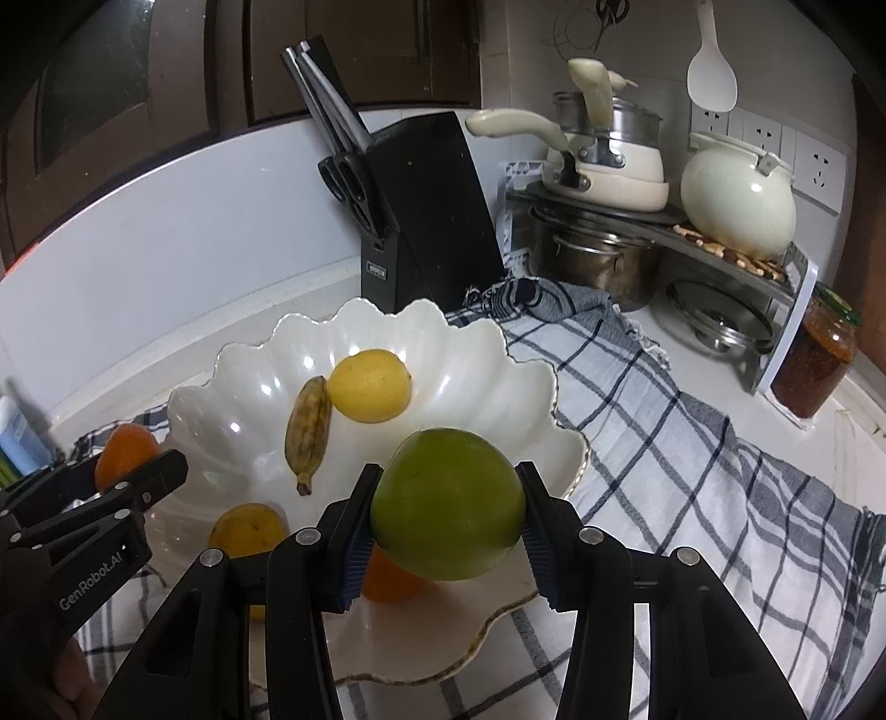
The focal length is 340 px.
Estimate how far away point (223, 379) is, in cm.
24.0
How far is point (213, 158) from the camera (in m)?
0.233
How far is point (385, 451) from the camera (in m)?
0.244
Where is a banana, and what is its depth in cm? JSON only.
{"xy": [309, 421], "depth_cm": 23.3}
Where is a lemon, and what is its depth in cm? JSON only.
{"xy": [370, 386], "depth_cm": 23.7}
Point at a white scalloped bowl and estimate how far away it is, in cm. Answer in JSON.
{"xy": [228, 426], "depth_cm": 23.6}
